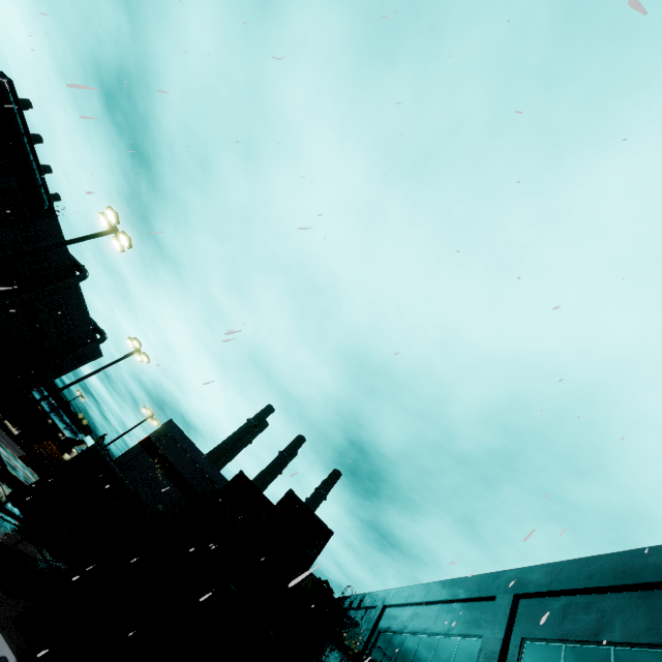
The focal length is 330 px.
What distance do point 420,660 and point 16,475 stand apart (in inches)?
715

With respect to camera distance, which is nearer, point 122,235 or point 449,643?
point 449,643

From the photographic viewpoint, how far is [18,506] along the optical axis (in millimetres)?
11297

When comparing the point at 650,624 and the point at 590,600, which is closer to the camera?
the point at 650,624

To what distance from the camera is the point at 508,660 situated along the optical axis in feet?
33.6

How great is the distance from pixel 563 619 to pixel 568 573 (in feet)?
4.10

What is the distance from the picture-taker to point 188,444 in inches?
1265

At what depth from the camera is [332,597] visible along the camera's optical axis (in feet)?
91.8

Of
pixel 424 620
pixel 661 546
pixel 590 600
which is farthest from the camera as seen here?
pixel 424 620

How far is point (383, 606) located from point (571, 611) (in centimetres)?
1330

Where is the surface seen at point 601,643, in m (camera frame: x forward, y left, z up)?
(8.43, -6.89, -7.97)

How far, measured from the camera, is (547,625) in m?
9.98

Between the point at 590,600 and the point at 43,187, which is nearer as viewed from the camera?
the point at 590,600

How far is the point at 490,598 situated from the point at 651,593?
6040 mm

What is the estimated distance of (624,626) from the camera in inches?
323

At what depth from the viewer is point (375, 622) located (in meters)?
18.9

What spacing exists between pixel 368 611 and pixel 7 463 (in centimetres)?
2133

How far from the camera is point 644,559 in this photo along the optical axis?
8719 millimetres

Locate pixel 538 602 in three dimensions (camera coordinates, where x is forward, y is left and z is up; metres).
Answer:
(10.84, -6.79, -8.89)

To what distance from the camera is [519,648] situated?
1023cm

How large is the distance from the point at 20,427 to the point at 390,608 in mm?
50895

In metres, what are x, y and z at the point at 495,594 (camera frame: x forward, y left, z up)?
(12.40, -6.18, -9.86)

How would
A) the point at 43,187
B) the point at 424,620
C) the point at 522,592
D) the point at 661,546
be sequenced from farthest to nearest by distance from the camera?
the point at 43,187, the point at 424,620, the point at 522,592, the point at 661,546
